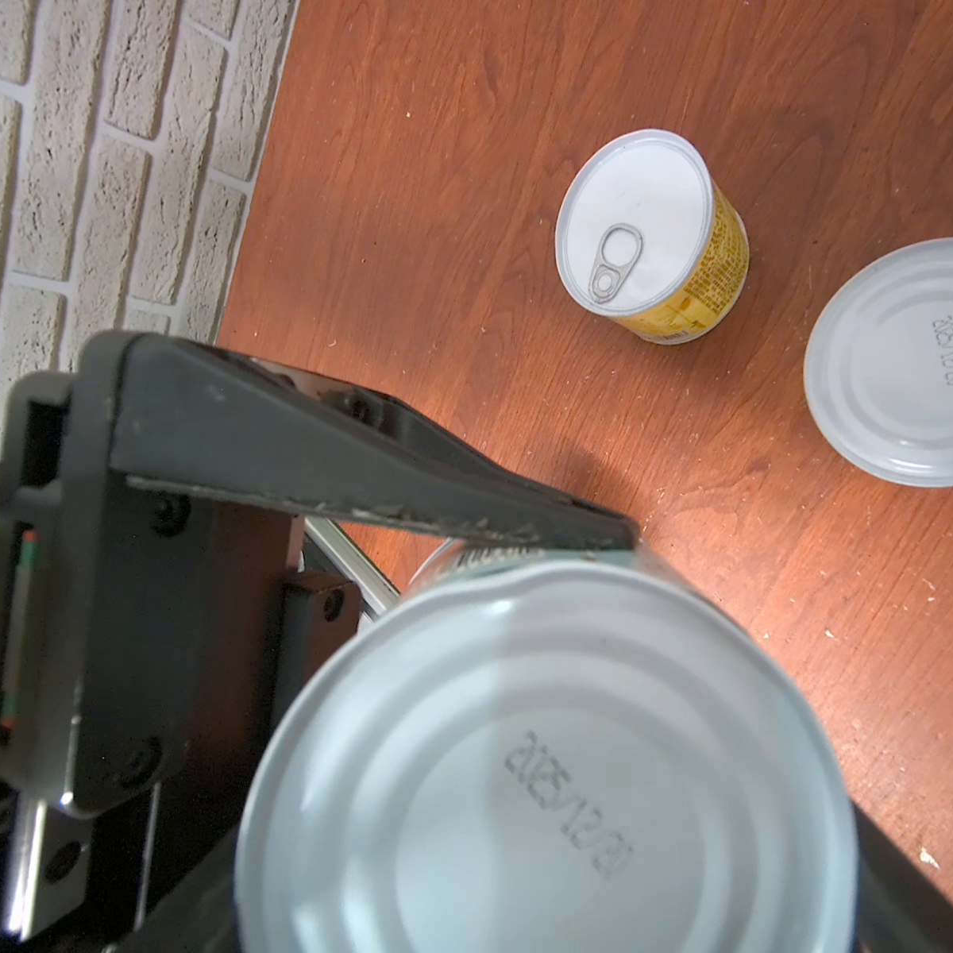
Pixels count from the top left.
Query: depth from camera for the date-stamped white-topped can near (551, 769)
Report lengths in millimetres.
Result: About 66 millimetres.
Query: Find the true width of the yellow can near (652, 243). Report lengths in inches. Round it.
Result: About 3 inches.
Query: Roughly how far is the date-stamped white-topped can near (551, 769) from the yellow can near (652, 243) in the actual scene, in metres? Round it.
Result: About 0.21 metres.
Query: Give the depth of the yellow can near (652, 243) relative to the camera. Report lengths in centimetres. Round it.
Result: About 23 centimetres.
